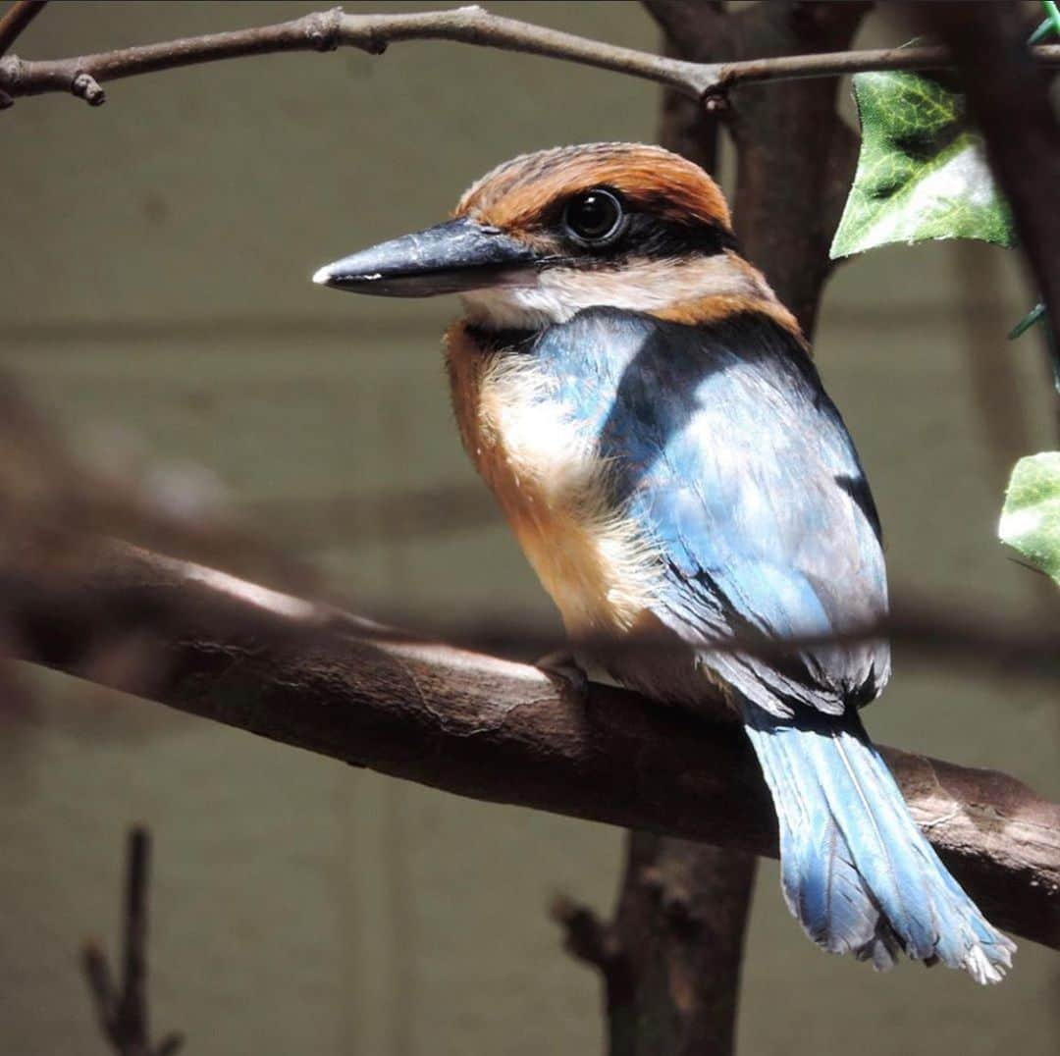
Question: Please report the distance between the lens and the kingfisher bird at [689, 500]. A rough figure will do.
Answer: Around 42 centimeters

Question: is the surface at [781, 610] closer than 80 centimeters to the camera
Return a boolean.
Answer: True

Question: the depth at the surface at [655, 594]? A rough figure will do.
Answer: Around 42 centimeters

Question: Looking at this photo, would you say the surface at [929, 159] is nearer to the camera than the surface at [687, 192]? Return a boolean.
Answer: True

